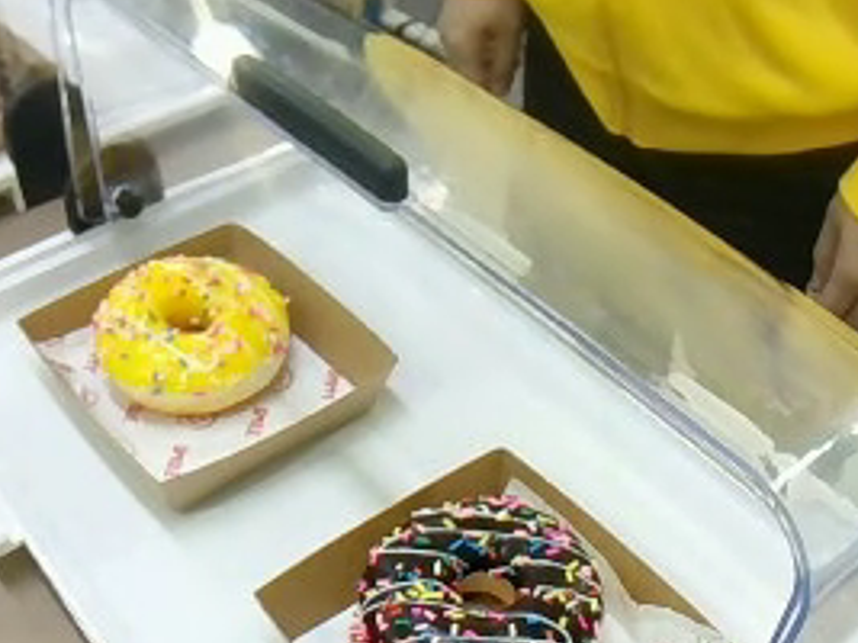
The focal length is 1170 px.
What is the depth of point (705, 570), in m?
0.47
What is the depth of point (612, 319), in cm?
32.3
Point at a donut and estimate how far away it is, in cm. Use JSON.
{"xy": [480, 599], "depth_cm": 45.2}
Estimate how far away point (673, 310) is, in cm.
33.0
